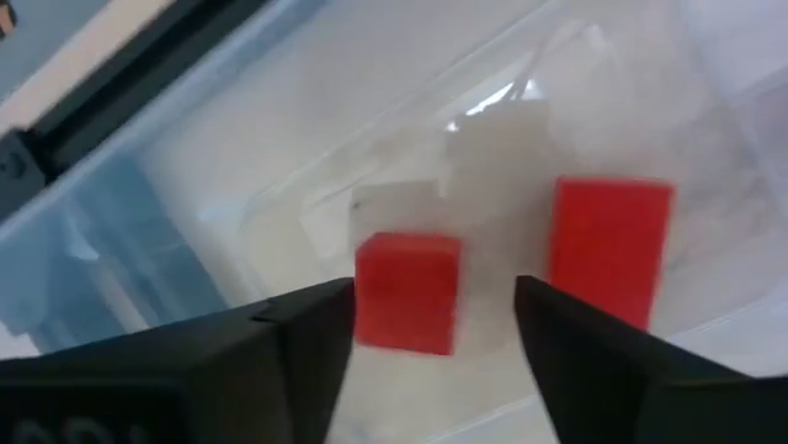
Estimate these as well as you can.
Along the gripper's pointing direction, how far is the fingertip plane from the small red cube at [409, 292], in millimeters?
roughly 17 mm
